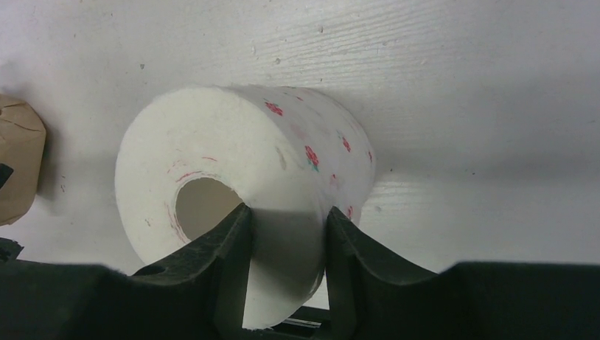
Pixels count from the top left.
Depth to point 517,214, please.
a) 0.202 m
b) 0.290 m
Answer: a)
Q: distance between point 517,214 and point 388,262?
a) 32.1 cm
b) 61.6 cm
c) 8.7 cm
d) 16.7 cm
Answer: d)
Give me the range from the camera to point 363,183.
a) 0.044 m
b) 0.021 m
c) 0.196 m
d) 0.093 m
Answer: c)
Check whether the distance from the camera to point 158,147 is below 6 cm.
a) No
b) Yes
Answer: a)
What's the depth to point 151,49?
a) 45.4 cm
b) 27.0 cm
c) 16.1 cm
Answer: b)
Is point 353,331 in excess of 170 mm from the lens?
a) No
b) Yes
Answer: a)
